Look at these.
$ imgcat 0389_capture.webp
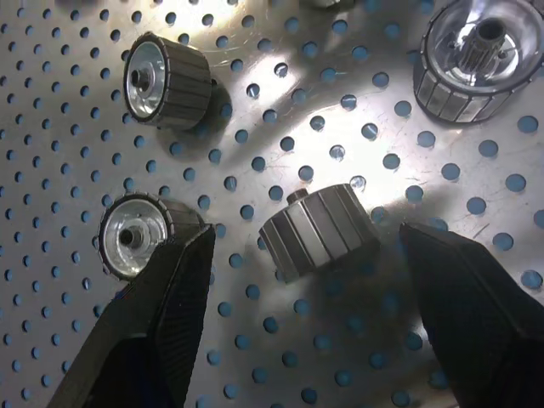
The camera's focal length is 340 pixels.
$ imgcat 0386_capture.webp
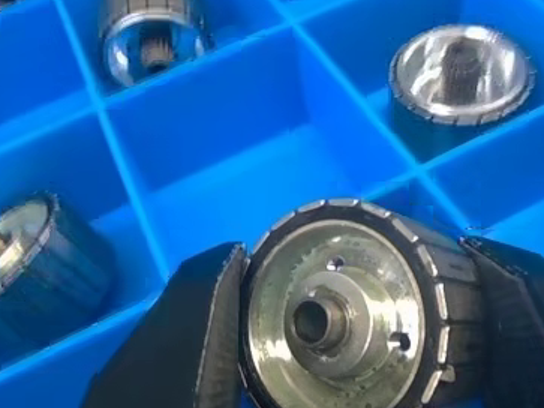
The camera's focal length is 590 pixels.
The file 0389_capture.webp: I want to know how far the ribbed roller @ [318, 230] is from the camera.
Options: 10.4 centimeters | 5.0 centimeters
10.4 centimeters
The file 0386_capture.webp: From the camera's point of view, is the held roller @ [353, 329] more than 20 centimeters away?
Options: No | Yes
No
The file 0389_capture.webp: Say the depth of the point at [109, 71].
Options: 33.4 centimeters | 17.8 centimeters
17.8 centimeters
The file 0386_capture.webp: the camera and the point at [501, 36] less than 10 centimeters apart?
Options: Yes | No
No
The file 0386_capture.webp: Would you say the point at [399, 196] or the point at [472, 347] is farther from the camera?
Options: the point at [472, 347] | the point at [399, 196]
the point at [399, 196]
